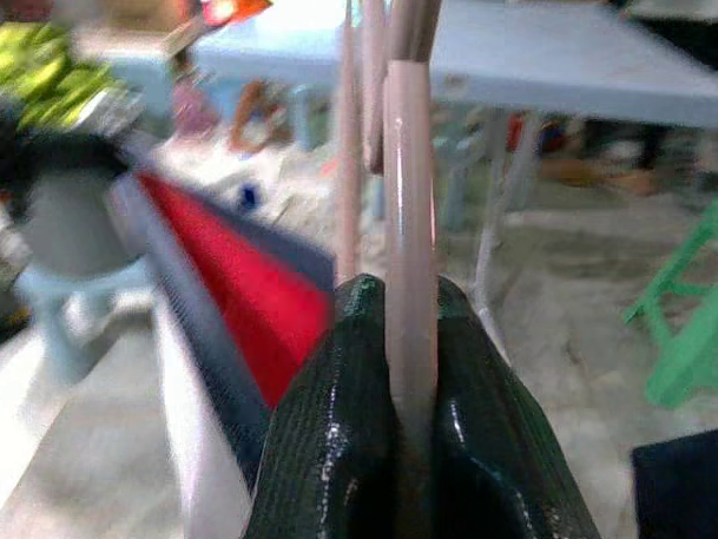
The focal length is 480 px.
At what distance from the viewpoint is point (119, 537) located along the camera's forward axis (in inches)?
33.58

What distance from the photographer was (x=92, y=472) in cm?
93.5

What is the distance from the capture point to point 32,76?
782 millimetres

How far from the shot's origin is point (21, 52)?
78.9 cm

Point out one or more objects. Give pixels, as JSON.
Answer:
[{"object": "pale pink hanger", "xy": [407, 227]}]

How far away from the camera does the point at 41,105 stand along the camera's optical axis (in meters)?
0.790

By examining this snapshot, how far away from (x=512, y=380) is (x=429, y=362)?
1.1cm

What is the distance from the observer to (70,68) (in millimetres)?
822

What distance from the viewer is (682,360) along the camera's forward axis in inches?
40.27

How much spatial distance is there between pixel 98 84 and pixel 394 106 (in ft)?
3.124

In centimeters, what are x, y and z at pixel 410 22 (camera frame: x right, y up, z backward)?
(0.7, 3.4, -6.5)

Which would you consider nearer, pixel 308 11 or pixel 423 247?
pixel 423 247

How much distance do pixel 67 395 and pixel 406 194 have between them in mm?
1230

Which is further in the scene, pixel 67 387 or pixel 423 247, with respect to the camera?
pixel 67 387

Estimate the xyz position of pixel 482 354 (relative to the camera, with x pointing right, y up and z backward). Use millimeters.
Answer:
(17, -11, -64)

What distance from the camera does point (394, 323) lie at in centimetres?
6.3

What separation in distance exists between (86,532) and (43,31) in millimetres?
886

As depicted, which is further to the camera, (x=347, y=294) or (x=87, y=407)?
(x=87, y=407)
